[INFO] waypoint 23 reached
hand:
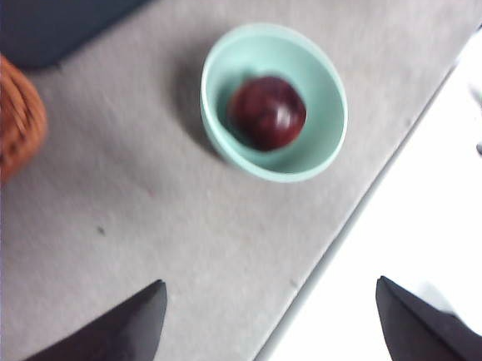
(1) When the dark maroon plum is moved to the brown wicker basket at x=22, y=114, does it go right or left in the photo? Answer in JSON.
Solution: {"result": "left"}
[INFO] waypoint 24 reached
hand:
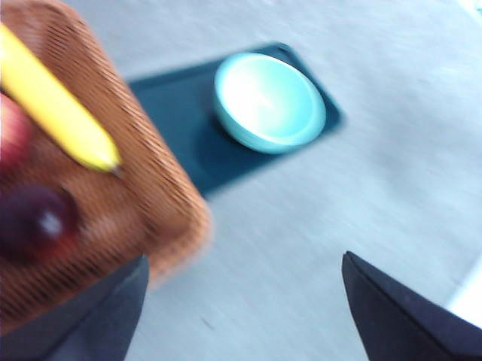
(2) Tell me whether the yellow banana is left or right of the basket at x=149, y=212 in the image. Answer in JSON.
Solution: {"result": "left"}
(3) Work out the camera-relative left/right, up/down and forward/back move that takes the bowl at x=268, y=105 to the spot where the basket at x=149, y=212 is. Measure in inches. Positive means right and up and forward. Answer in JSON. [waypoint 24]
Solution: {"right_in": -4.6, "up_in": -4.9, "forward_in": -4.7}
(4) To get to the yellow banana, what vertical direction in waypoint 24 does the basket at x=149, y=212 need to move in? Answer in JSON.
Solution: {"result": "up"}
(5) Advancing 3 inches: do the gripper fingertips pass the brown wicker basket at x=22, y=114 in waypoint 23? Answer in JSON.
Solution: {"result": false}
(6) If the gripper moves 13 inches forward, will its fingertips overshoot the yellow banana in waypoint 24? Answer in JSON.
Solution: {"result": true}
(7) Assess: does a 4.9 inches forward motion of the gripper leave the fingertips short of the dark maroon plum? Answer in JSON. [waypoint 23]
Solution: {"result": true}
